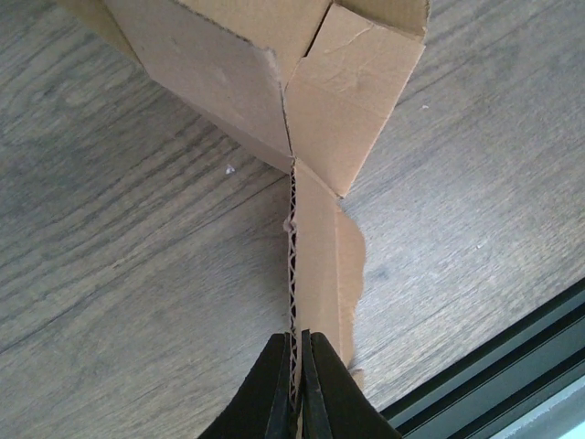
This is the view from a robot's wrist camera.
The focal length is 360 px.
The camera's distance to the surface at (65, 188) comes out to 22.3 cm.
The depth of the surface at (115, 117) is 22.1 cm.
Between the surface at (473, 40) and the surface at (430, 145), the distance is 7.3 cm.
